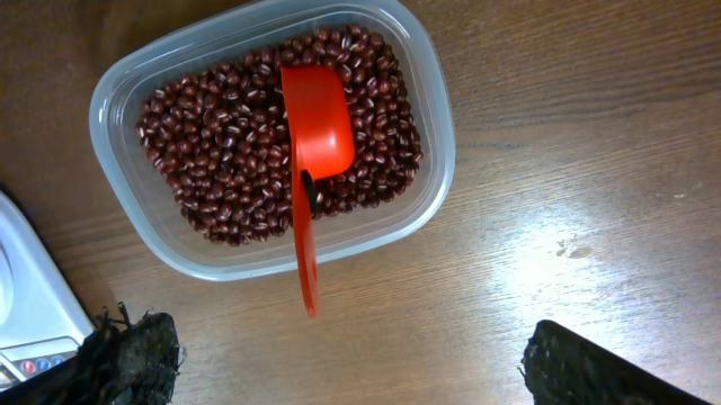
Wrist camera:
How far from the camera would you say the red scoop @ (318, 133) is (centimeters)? 16.7 cm
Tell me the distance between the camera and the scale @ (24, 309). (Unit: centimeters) 26.6 cm
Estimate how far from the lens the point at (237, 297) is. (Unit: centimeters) 28.3 cm
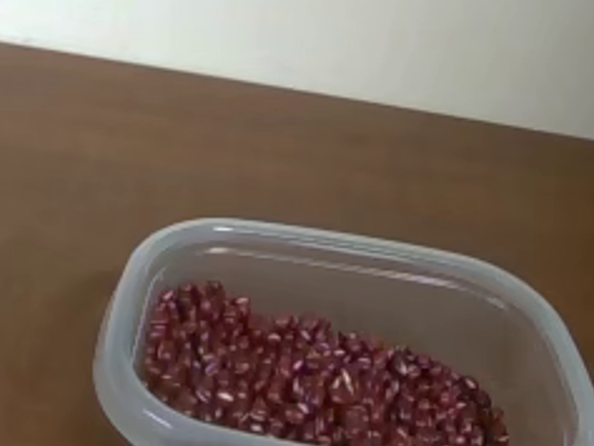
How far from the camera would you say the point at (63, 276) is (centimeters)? 38.8 cm
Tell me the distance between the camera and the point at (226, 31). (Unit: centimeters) 60.0 cm
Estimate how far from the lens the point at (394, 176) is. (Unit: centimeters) 53.4 cm
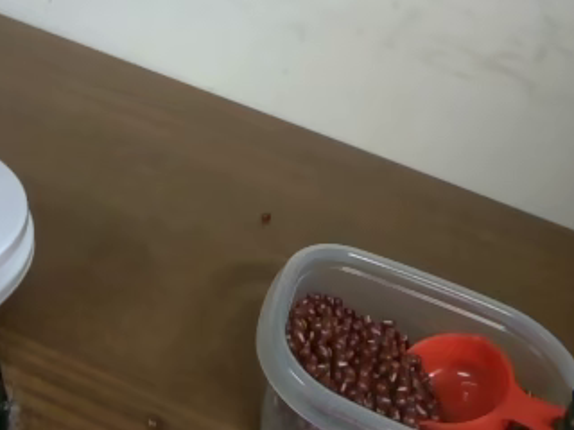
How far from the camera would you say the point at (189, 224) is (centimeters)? 42.2 cm
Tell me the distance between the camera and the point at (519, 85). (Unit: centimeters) 56.2 cm
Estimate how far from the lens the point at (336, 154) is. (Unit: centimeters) 60.1 cm
